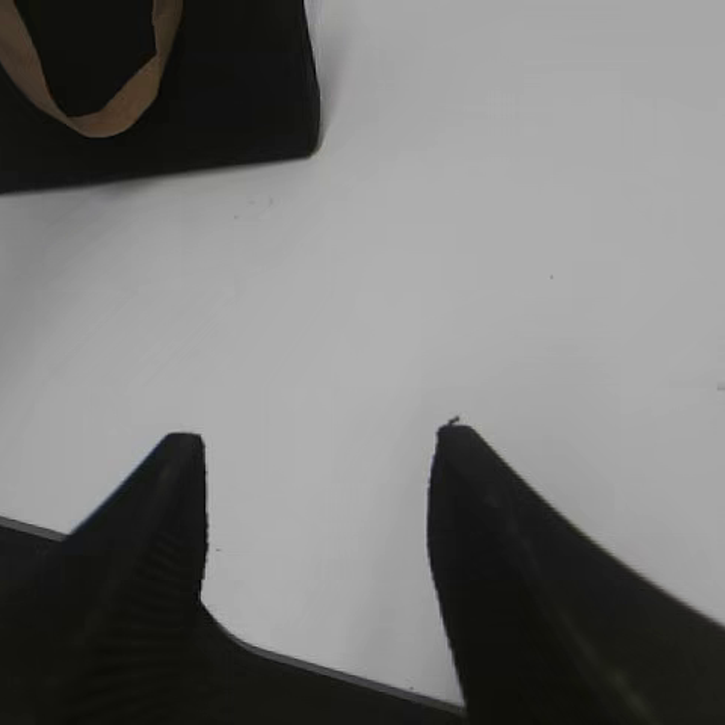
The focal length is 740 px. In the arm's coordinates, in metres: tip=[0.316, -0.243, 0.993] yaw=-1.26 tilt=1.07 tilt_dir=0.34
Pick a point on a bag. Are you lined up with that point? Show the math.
Bag: at (219, 76)
Where the gripper would land if lowered straight down: (339, 703)
Offset right in the image ~ -0.054 m
Offset up in the image ~ 0.298 m
Image right, in the arm's axes = (cos(yaw), sin(yaw)) = (cos(-1.26), sin(-1.26)) = (0.306, -0.952)
Image up, in the arm's axes = (-sin(yaw), cos(yaw)) = (0.952, 0.306)
Move = offset right * image right + offset up * image up = -0.054 * (0.306, -0.952) + 0.298 * (0.952, 0.306) = (0.267, 0.143) m
Goal = tip + move = (0.316, -0.243) + (0.267, 0.143) = (0.583, -0.100) m
Length of the move = sqrt(0.267**2 + 0.143**2) = 0.303 m
Lined up (within 0.02 m)? 0.303 >= 0.02, so no
